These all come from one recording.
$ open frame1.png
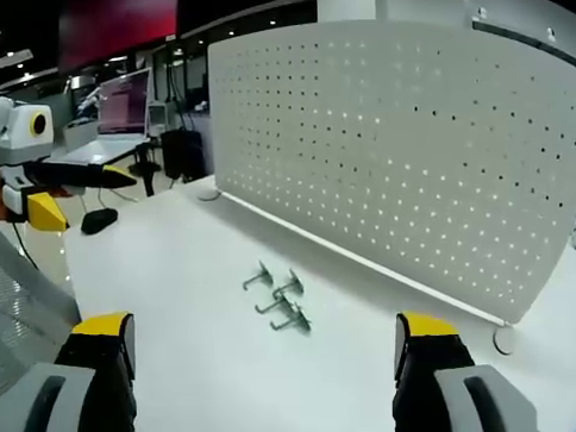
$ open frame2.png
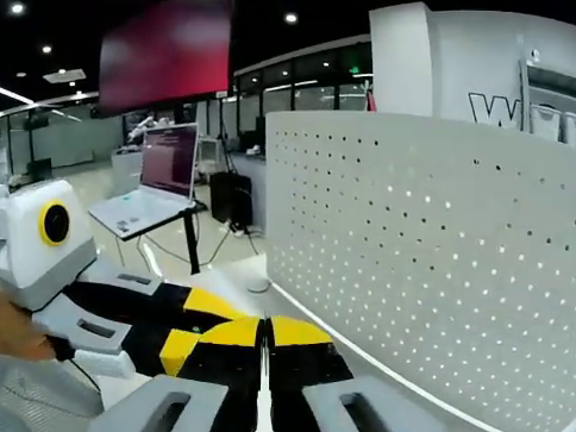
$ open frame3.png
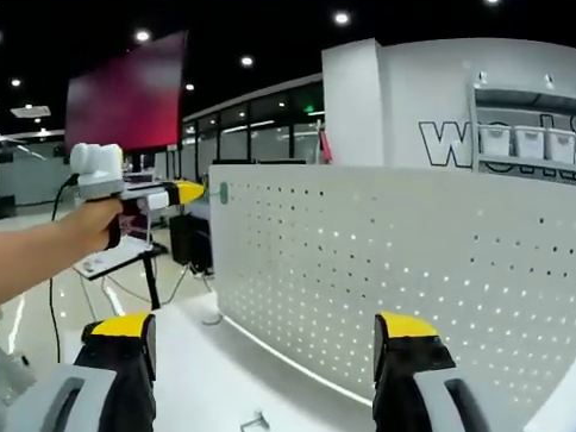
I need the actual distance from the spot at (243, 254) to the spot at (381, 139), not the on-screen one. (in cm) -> 230.8 centimeters
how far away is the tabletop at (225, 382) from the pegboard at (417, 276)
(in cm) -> 36.2 centimeters
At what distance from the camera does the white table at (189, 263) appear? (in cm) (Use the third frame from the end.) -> 38.9 centimeters
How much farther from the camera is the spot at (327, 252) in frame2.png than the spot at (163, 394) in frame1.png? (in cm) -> 20.5 centimeters
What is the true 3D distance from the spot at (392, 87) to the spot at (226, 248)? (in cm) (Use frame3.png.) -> 274.5 centimeters
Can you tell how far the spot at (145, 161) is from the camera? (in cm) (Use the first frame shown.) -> 82.1 centimeters
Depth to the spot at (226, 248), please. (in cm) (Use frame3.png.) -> 51.7 centimeters
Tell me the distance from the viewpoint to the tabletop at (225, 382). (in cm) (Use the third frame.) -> 37.1 centimeters
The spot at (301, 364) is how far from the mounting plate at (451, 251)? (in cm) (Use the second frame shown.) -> 24.4 centimeters
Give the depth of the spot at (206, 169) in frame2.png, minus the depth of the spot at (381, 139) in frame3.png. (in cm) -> 218.6 centimeters
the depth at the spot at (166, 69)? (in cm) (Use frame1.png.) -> 439.2 centimeters
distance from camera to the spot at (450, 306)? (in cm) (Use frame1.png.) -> 31.0 centimeters
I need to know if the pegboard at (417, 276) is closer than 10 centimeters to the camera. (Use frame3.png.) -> no
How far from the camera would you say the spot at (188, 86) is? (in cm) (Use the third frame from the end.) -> 454.5 centimeters
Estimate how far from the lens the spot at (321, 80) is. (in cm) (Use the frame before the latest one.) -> 376.0 centimeters
